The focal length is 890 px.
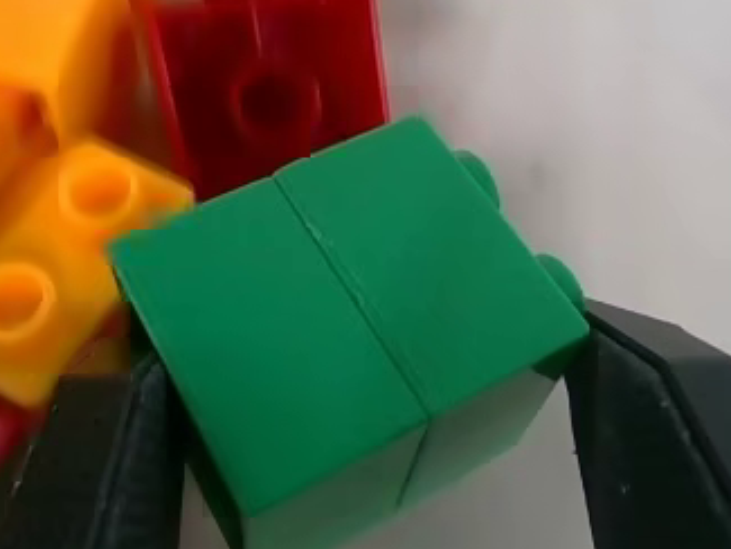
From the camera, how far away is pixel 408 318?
0.091 meters

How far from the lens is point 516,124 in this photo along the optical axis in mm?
146

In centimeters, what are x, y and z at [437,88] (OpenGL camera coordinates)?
(1.2, 3.1, -14.8)

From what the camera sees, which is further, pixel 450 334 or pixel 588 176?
pixel 588 176

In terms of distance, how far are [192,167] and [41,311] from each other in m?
0.030

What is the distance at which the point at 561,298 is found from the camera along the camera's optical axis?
0.094 metres

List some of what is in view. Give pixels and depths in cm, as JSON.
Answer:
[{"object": "green block", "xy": [347, 331], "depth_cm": 9.0}]

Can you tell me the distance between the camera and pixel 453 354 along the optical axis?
0.090 meters

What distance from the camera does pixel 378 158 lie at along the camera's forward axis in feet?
0.340

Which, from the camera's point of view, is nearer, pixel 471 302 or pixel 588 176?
pixel 471 302

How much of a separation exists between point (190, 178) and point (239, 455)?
0.158 ft

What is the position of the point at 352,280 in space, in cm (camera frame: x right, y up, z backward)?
(-0.1, -0.1, -9.3)

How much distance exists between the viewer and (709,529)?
67 mm

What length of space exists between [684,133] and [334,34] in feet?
0.205

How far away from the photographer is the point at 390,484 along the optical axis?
9.8 centimetres

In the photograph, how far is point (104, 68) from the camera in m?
0.125

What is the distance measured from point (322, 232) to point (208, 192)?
30 mm
